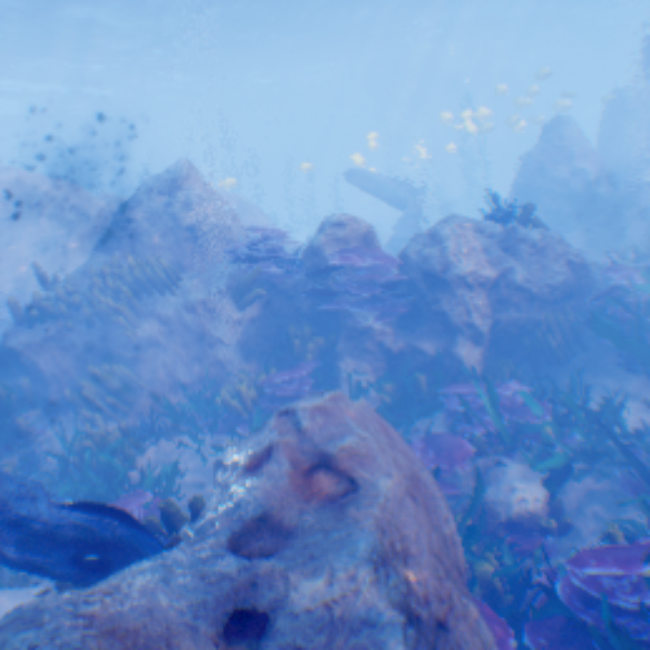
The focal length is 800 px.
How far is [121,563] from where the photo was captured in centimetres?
703

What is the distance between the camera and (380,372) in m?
11.9

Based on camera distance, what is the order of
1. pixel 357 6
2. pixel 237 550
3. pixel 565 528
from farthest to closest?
1. pixel 357 6
2. pixel 565 528
3. pixel 237 550

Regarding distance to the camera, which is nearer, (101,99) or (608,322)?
(608,322)

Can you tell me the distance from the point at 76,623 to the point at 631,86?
31330 mm

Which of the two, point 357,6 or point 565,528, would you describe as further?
point 357,6

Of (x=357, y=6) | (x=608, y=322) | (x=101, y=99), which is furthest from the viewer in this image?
(x=101, y=99)

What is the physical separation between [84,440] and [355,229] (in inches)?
200

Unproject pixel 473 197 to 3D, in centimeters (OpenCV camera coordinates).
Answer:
(728, -674, 4148)

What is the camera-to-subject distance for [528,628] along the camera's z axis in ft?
25.4

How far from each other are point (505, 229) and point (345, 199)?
46.4m

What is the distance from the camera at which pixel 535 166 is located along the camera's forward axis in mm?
23966

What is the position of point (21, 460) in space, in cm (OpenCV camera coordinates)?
(-450, 194, 1171)

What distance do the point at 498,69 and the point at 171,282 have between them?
161 feet

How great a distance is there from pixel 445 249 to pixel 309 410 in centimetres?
524

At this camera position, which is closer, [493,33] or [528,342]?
[528,342]

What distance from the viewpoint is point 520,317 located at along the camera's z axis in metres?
12.0

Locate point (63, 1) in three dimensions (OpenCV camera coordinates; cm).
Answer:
(-1076, -1337, 3046)

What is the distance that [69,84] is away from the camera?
5126 cm

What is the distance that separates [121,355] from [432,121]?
45.3 meters

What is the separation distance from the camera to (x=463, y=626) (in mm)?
5696

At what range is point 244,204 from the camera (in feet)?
78.3

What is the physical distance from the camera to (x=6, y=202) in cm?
2152
